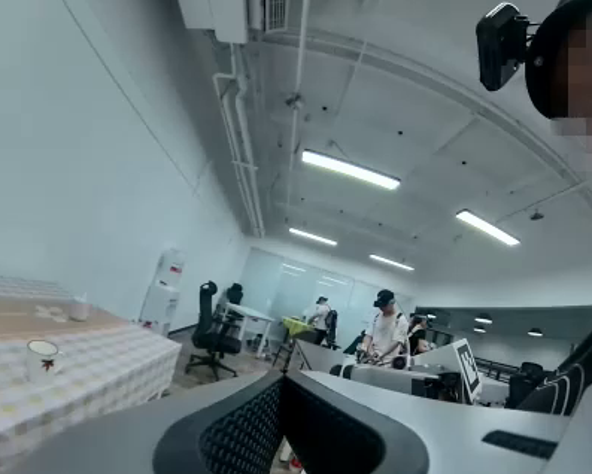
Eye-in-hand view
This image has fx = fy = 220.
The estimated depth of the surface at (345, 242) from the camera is 559.1 cm.
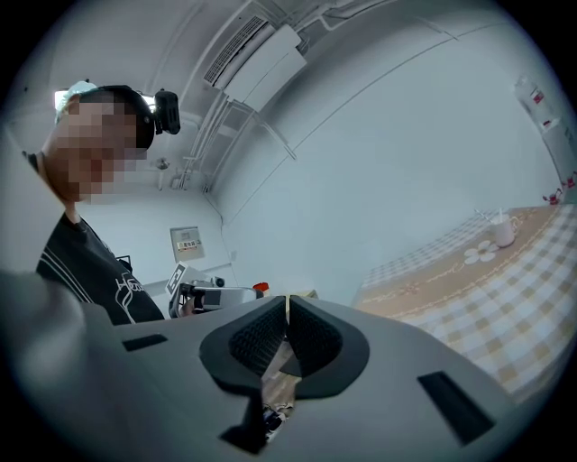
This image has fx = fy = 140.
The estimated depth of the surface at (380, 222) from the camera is 96.5 cm.
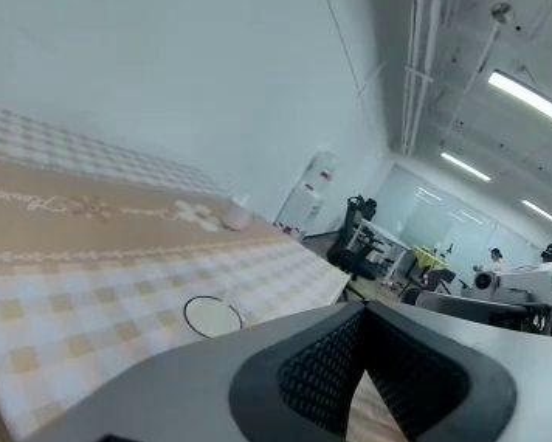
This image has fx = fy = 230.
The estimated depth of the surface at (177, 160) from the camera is 128.8 cm.
